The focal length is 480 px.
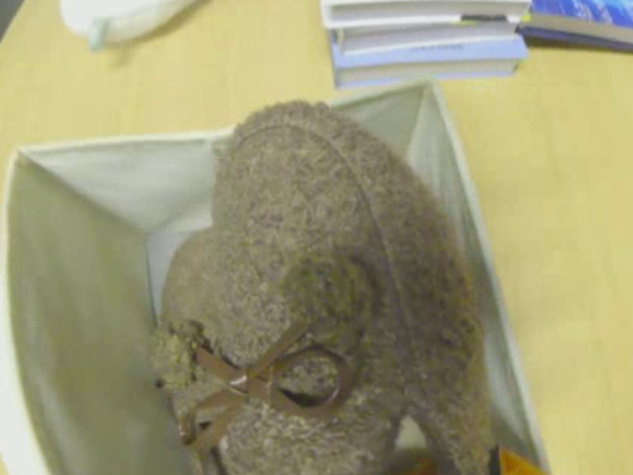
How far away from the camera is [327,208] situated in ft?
0.378

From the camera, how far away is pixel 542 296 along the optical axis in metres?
0.328

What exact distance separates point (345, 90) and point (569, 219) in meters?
0.225

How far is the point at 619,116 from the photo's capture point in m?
0.385

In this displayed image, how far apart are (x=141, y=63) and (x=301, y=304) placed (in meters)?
0.409

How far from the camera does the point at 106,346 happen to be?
0.787 ft

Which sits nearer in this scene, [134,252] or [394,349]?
[394,349]

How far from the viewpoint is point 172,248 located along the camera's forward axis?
0.338m

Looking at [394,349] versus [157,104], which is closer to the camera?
[394,349]

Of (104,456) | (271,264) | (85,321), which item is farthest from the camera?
(85,321)

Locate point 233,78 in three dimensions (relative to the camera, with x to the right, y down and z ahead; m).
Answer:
(-0.082, -0.157, 0.401)

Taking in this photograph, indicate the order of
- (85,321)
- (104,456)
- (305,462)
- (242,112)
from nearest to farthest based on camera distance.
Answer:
(305,462), (104,456), (85,321), (242,112)

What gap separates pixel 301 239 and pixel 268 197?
19 millimetres

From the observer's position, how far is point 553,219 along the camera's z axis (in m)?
0.349

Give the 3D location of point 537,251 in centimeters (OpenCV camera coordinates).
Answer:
(16.8, 1.1, 34.0)

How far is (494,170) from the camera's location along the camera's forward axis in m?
0.364

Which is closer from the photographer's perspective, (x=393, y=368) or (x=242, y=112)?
(x=393, y=368)

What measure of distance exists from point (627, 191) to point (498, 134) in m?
0.132

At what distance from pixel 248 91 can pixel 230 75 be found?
0.096 feet

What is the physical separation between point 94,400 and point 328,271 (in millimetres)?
177

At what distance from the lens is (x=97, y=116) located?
39.5 centimetres

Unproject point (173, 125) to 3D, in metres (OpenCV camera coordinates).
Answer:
(-0.127, -0.107, 0.387)

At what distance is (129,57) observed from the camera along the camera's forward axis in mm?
417
